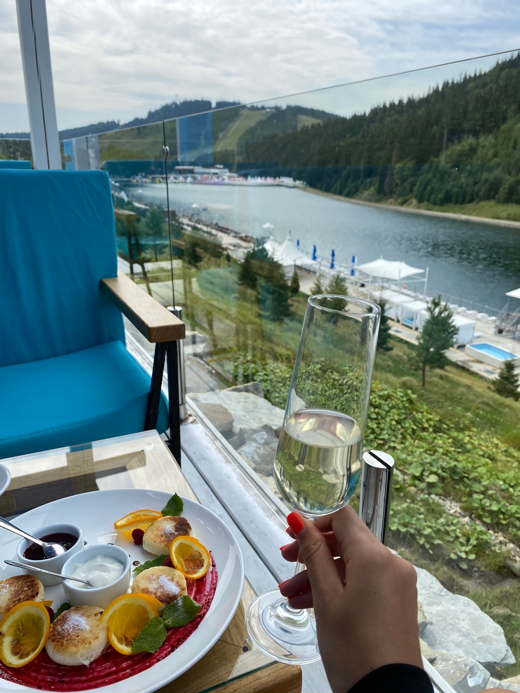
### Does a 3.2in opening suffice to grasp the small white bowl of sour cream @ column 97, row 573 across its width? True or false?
True.

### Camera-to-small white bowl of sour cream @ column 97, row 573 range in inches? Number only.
17.2

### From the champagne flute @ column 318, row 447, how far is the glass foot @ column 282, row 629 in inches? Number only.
6.2

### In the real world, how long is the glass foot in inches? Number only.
2.6

